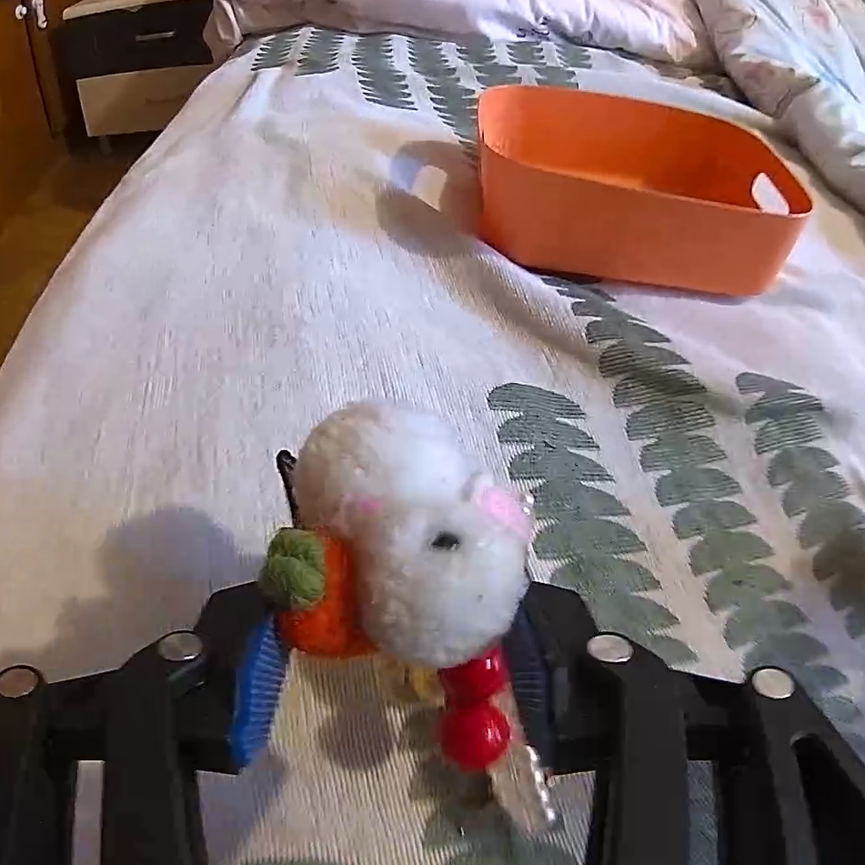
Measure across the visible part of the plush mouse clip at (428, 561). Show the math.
Physical size ≈ 3.8 cm
Edge pixels: (364, 653), (488, 476)
Size in the image = sqrt((488 - 364)^2 + (653 - 476)^2) = 216 px
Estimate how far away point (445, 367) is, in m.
0.239
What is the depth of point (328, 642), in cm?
8.8
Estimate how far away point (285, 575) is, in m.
0.089
